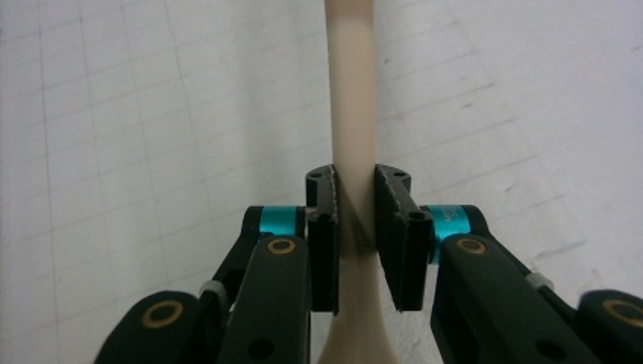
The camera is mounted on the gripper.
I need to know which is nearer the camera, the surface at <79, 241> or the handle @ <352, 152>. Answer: I'd say the handle @ <352, 152>.
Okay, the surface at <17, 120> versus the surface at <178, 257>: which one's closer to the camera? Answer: Should be the surface at <178, 257>.
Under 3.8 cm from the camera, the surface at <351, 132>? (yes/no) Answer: no
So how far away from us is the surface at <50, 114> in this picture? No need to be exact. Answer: I'd say 17 cm.
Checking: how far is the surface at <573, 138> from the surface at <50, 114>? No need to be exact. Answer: Approximately 25 cm.
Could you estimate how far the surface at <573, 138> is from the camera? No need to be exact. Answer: Estimated at 15 cm.
